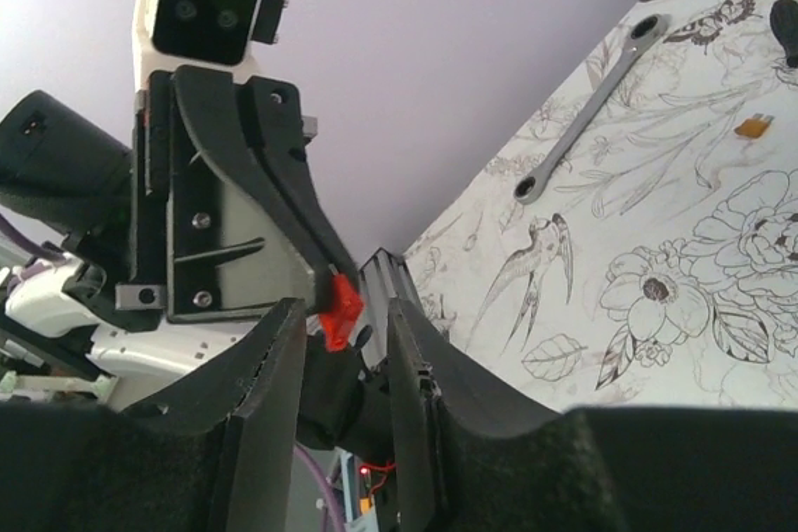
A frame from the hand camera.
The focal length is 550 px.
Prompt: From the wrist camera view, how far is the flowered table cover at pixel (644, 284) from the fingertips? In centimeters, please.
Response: ~33.4 cm

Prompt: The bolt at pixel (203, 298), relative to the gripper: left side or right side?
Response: left

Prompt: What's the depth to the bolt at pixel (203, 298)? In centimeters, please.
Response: ~20.7 cm

